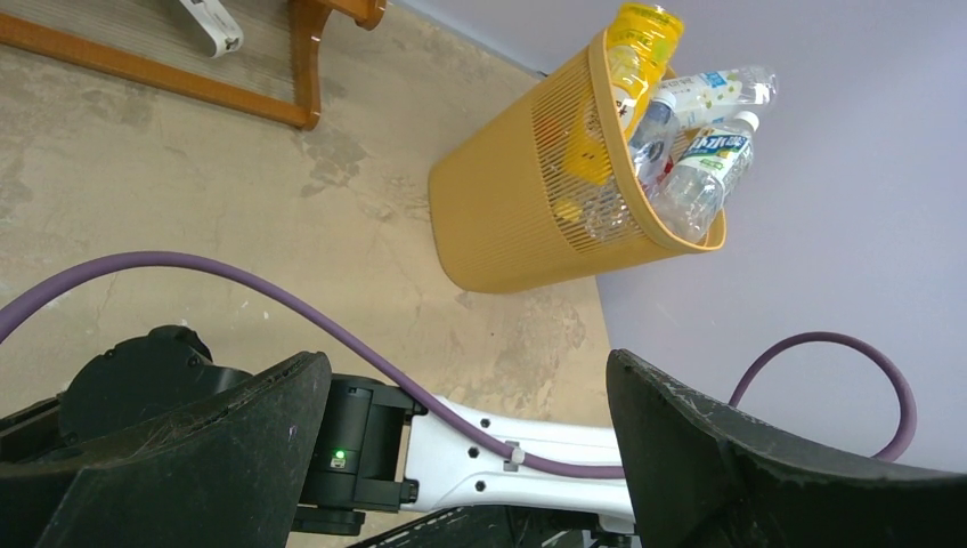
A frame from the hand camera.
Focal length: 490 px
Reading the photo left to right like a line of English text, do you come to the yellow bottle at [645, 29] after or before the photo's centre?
after
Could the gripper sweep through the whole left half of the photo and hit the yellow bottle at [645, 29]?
no
